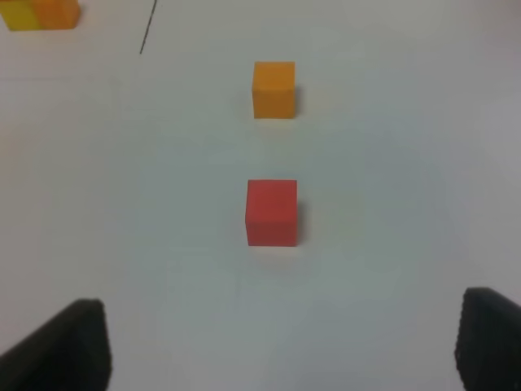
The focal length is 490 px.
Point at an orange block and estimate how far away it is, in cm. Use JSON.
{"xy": [273, 90], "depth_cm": 47.5}
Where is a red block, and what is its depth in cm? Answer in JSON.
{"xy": [272, 213], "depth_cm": 38.8}
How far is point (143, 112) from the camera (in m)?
0.52
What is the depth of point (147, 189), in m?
0.46
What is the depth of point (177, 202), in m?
0.45
